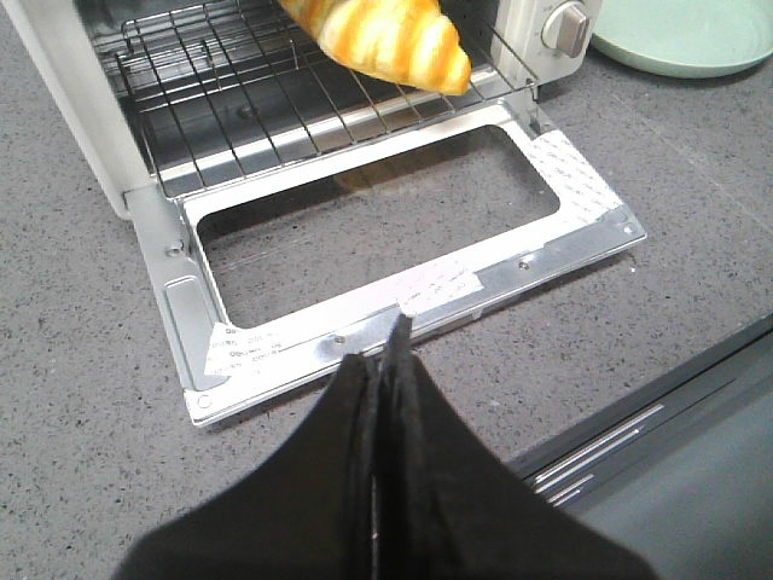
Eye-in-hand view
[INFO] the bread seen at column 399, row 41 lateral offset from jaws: right: 11 millimeters
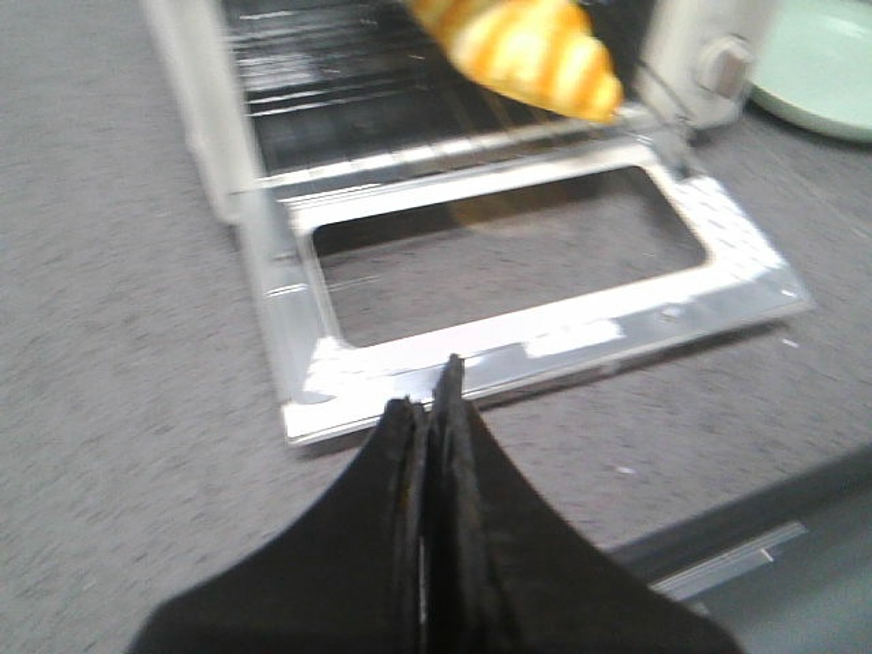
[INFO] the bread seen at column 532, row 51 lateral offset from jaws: right: 55 millimeters
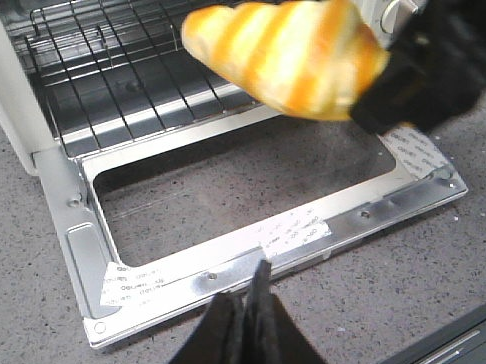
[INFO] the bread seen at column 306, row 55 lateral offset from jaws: right: 33 millimeters
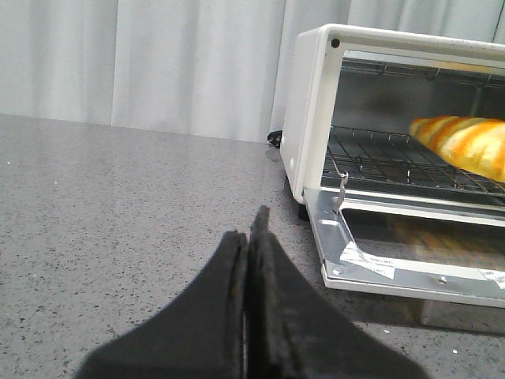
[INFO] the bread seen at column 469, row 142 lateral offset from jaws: right: 220 millimeters
